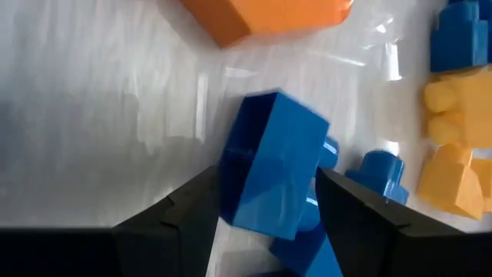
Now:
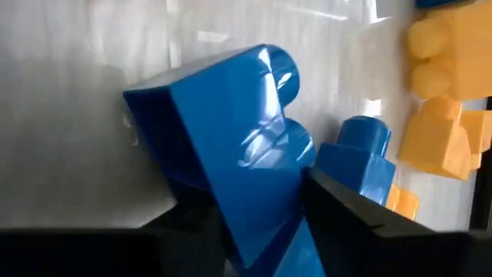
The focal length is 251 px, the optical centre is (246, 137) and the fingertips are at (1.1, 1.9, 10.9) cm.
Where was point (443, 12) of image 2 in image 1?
[453, 78]
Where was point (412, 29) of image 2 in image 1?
[427, 88]
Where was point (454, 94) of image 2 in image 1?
[464, 143]
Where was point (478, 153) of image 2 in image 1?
[490, 197]
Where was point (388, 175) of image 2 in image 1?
[403, 198]
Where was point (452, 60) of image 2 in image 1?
[461, 116]
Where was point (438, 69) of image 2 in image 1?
[450, 122]
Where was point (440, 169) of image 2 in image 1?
[453, 207]
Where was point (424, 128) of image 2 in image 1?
[439, 169]
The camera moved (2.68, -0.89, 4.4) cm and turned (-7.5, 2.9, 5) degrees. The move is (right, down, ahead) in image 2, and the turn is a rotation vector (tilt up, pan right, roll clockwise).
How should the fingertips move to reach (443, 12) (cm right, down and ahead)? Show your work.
In image 1: (453, 78)
Lens distortion: small
With the camera's turn undone = (453, 78) rotated by (7.5, -2.9, -5) degrees = (434, 27)
Disparity in y = 27 − 12 = 15 px
Pixels from centre = 27 − 137 = -110 px
Depth = (focal length × move down − pixels from centre × move ahead) ÷ disparity = (251 × (-0.89) − (-110) × 4.4) ÷ 15 = (-223.39 − (-484)) ÷ 15 = 260.61 ÷ 15 = 17.4 cm
Right of the camera ≈ 13.9 cm
Down from the camera ≈ -8.8 cm
From the fingertips = (right, down, depth) − fingertips = (13.9, -8.8, 17.4) − (1.1, 1.9, 10.9) = (12.8, -10.7, 6.5) cm
Between the fingers? no
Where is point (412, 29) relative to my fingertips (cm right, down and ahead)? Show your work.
In image 1: (427, 88)
Lens distortion: small
With the camera's turn undone = (427, 88) rotated by (7.5, -2.9, -5) degrees = (408, 40)
Disparity in y = 40 − 29 = 11 px
Pixels from centre = 40 − 137 = -97 px
Depth = (focal length × move down − pixels from centre × move ahead) ÷ disparity = (251 × (-0.89) − (-97) × 4.4) ÷ 11 = (-223.39 − (-426.8)) ÷ 11 = 203.41 ÷ 11 = 18.5 cm
Right of the camera ≈ 12.4 cm
Down from the camera ≈ -8.1 cm
From the fingertips = (right, down, depth) − fingertips = (12.4, -8.1, 18.5) − (1.1, 1.9, 10.9) = (11.3, -10.0, 7.6) cm
Between the fingers? no
